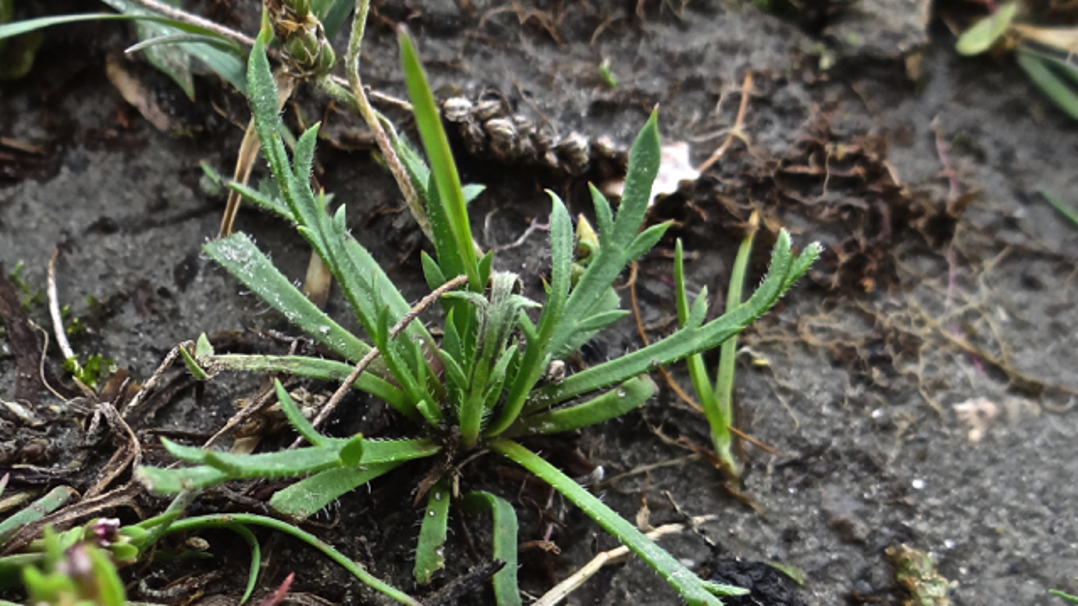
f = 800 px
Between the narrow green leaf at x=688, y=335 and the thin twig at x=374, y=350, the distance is 3.9cm.
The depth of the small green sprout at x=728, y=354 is 12.1cm.
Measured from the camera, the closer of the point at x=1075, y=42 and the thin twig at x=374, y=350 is the thin twig at x=374, y=350.
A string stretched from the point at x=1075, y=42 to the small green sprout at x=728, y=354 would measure 11.3cm.
